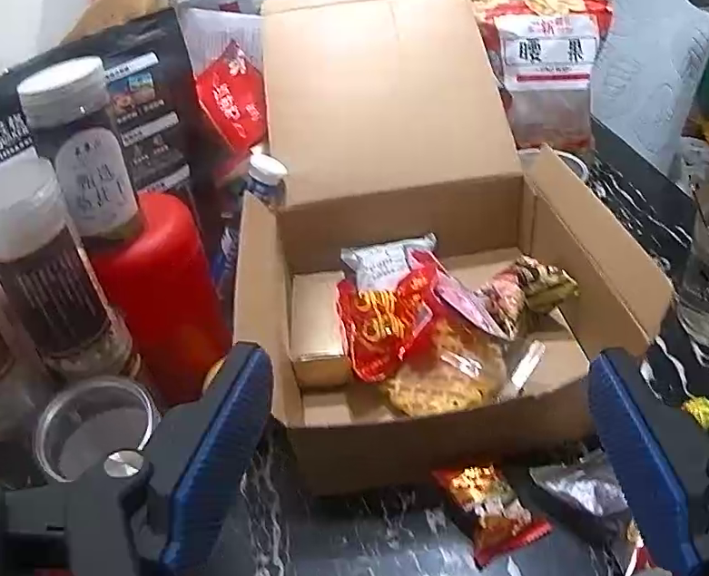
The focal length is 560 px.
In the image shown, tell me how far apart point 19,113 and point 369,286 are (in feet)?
1.047

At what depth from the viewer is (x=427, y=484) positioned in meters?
0.366

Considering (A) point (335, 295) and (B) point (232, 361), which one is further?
(A) point (335, 295)

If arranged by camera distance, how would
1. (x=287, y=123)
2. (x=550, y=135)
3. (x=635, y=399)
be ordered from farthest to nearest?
(x=550, y=135) > (x=287, y=123) > (x=635, y=399)

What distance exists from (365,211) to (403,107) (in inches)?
4.28

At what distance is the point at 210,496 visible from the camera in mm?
88

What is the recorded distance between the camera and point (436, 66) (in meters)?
0.518

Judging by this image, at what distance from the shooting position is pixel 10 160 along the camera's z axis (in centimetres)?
36.1

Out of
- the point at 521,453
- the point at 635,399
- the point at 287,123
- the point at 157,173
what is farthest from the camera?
the point at 287,123

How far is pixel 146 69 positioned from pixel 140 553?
0.425 meters

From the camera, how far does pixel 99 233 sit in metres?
0.331

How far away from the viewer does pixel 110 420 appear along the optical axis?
12.64 inches

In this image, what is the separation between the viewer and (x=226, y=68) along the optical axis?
61.5 cm

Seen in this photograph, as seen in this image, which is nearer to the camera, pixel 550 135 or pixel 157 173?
pixel 157 173

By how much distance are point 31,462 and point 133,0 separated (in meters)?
0.356

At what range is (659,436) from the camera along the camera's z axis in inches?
3.20

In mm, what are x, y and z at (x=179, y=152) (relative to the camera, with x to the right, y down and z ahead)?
(-152, -111, 453)

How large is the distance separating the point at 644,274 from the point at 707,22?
0.515 metres

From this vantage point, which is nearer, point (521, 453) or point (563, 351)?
point (521, 453)

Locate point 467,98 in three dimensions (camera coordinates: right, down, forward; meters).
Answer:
(0.108, -0.183, 0.510)

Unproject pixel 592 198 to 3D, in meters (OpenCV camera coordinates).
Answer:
(0.182, -0.066, 0.396)

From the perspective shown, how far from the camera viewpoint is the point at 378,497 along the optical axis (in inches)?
14.32

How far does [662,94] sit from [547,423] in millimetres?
589
